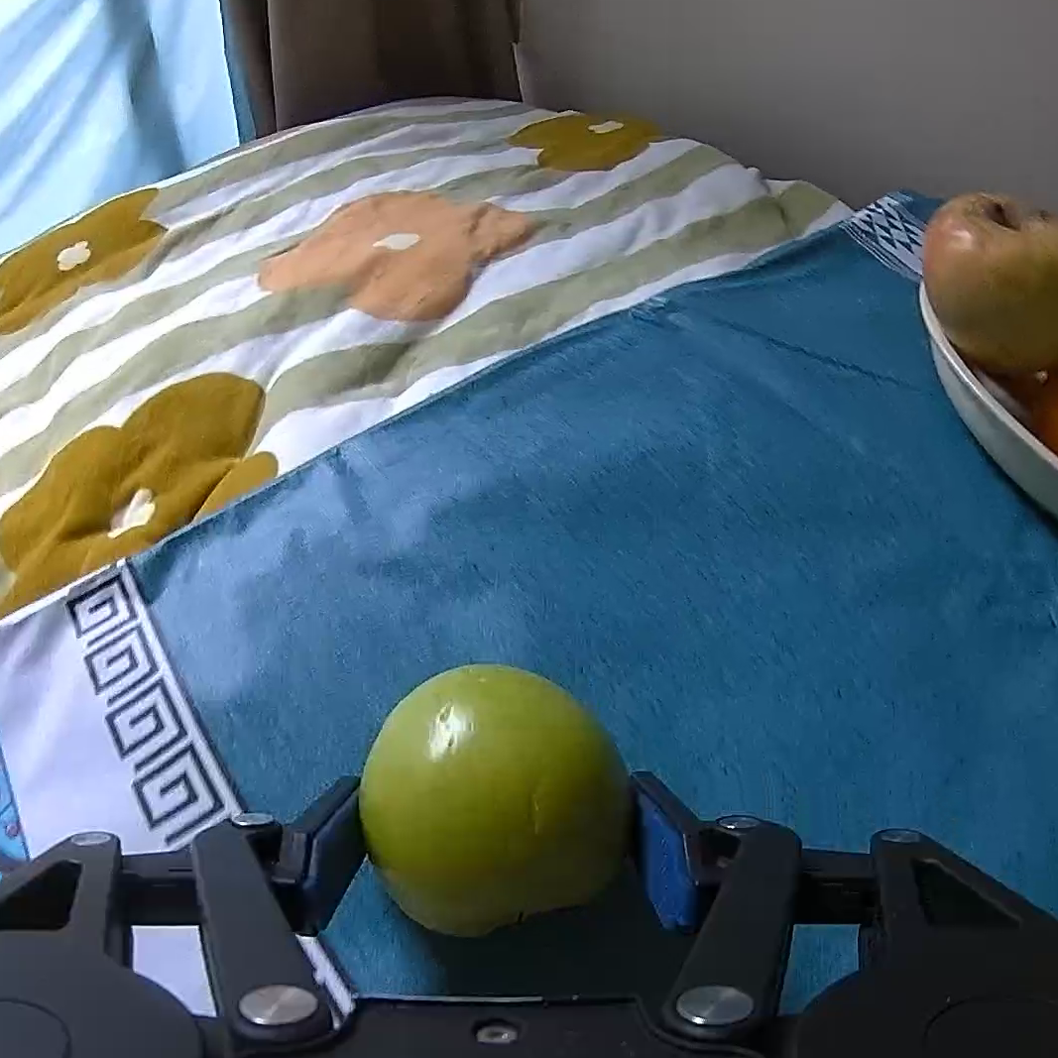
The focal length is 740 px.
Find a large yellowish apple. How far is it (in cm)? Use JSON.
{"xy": [1011, 281], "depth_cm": 18.5}
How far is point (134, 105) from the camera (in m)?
1.008
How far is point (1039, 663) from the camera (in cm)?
18.8
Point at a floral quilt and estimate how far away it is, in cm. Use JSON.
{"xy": [164, 335], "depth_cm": 64.1}
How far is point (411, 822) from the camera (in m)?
0.123
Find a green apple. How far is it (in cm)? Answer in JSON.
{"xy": [496, 798], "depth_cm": 12.0}
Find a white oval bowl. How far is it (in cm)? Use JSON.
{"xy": [1006, 434], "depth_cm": 20.8}
